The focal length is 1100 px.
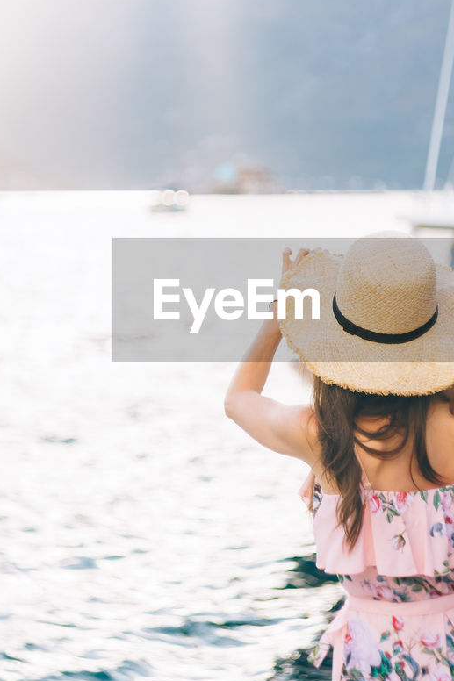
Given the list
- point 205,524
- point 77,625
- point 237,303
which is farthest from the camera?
point 237,303

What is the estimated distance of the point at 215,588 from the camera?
1091cm

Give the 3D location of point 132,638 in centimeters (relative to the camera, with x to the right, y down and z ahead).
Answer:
(-82, 258, 963)

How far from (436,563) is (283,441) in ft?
1.52

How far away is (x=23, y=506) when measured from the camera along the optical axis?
1448 cm

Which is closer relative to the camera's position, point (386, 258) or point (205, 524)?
point (386, 258)

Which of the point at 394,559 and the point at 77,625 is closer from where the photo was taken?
the point at 394,559

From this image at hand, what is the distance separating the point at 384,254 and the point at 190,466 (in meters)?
15.0

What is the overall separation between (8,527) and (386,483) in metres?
11.3

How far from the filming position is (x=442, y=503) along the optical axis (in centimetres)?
266

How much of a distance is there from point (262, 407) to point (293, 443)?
0.12 m

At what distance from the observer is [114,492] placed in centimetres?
1537

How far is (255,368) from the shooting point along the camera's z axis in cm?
271

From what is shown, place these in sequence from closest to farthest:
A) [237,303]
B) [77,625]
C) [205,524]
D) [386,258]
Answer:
[386,258], [77,625], [205,524], [237,303]

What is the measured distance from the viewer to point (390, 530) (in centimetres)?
265

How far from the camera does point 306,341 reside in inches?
99.5

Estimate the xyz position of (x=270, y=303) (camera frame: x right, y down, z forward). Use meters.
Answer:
(0.11, -0.09, 2.80)

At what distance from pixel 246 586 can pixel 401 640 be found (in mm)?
8429

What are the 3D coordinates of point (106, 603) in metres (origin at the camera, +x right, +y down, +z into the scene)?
(-1.14, 2.50, 10.56)

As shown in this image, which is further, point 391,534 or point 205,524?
point 205,524

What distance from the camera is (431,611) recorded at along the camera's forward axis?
8.84 feet

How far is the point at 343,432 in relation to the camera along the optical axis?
2563 mm

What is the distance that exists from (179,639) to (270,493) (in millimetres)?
5808
